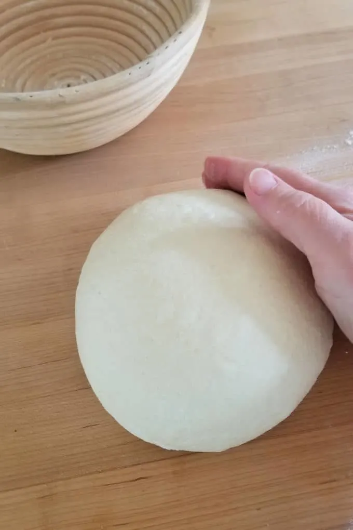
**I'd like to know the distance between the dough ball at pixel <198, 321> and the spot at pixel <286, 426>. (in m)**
My estimate is 0.115 meters.

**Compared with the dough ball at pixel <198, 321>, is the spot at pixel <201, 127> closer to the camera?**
No.

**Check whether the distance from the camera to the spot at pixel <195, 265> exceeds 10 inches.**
Yes.

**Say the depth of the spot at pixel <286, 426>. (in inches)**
Approximately 22.8 inches.

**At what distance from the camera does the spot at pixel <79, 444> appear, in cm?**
Depth: 57.9 centimeters.

